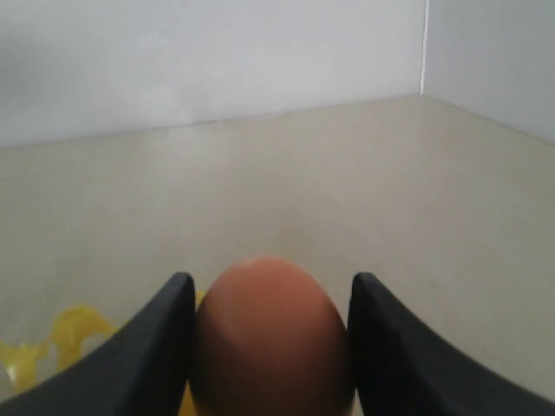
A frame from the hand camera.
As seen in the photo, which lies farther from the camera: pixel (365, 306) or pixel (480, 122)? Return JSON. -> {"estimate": "pixel (480, 122)"}
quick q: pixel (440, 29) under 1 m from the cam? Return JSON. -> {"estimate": true}
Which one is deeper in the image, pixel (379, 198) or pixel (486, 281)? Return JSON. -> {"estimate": "pixel (379, 198)"}
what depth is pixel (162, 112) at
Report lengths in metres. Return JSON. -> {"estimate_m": 0.615}
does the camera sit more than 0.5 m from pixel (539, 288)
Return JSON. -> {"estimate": false}
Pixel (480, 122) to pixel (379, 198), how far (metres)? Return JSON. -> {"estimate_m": 0.244}
